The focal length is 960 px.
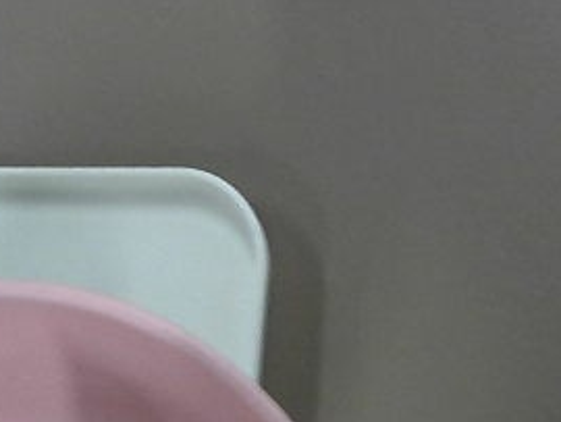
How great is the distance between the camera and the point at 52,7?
385 millimetres

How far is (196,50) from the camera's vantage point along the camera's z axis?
1.175 feet

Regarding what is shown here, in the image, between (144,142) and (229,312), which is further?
(144,142)

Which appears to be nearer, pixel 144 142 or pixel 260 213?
pixel 260 213

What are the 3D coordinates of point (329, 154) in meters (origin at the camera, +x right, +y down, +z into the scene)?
(0.017, -0.019, 0.331)

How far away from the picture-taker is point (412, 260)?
313 mm

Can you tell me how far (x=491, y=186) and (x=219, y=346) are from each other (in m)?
0.106

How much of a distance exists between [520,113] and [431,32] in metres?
0.043

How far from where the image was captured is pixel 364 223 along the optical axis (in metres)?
0.321

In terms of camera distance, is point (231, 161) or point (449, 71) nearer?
point (449, 71)

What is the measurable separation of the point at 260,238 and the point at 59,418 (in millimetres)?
130

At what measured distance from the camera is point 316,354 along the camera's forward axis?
31.7 cm

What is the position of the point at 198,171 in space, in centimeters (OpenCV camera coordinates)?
(-2.9, -1.4, 33.8)

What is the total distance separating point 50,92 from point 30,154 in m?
0.026

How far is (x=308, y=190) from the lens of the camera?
331mm

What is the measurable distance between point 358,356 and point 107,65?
15.0cm

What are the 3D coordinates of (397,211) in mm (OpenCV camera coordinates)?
(39, 0, 318)

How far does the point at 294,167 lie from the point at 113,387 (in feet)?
0.490

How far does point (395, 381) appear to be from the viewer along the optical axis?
12.08 inches

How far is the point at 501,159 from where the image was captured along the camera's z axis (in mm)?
310

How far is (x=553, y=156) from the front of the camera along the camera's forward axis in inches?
11.98
